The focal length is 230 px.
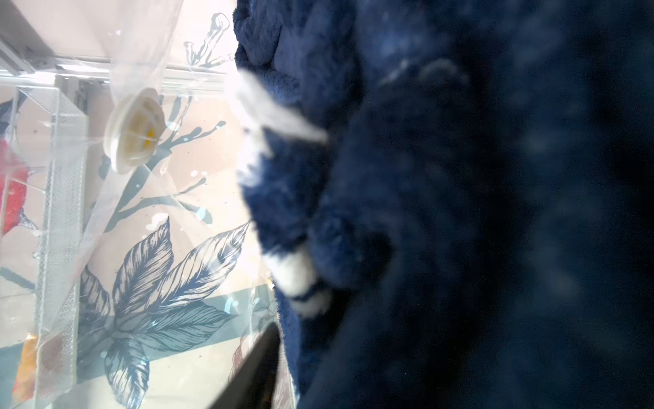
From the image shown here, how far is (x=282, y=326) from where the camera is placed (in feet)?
0.23

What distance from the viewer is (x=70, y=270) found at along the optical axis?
375mm

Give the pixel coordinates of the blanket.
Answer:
(460, 213)

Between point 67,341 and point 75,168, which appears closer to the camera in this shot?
point 67,341

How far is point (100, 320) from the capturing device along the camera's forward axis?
1.359 feet

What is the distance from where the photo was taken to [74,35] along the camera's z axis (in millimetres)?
431

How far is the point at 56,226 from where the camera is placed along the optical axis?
1.272 feet

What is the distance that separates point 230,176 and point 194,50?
26.3 centimetres

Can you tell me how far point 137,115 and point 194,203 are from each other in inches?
16.34

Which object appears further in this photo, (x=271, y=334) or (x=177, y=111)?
(x=177, y=111)

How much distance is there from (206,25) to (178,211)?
358mm

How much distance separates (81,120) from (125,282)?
0.29 metres

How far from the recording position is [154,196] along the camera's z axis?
0.48m

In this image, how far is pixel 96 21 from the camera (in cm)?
41.8

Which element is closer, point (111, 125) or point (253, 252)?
point (111, 125)

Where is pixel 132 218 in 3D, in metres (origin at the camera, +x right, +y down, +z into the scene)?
(-0.396, 0.032, 0.463)

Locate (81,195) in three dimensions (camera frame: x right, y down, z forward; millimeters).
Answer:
(-440, -11, 408)

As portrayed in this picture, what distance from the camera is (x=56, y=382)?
324 millimetres
